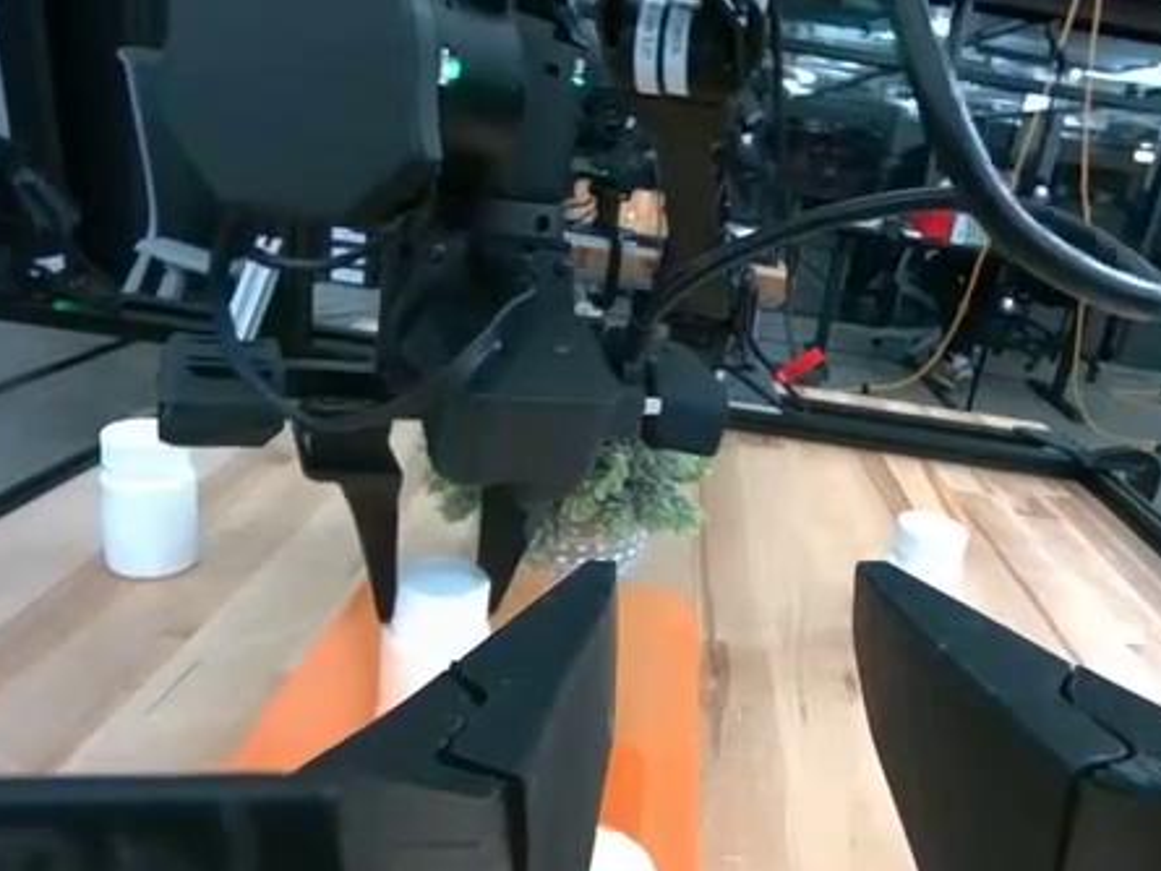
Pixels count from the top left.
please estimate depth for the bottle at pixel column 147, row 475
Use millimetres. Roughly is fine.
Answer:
~395 millimetres
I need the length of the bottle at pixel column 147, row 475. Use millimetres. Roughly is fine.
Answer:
~77 millimetres
